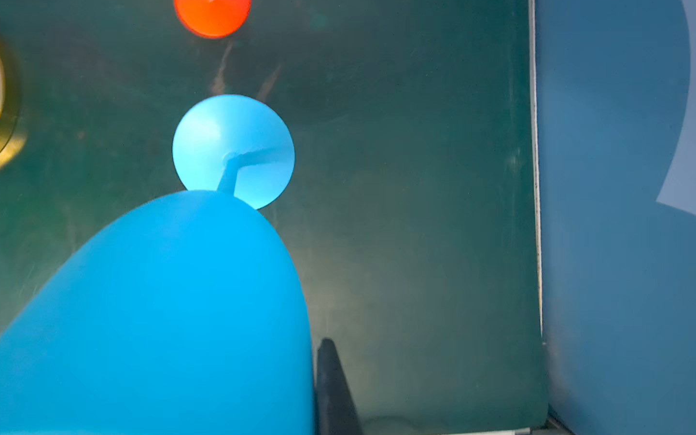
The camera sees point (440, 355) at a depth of 378 millimeters.
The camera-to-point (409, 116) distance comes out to 345 millimeters.
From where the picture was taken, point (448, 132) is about 357 millimeters away.
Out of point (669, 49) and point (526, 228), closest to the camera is point (669, 49).
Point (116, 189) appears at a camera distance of 286 millimeters.
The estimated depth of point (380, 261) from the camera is 354 millimeters.
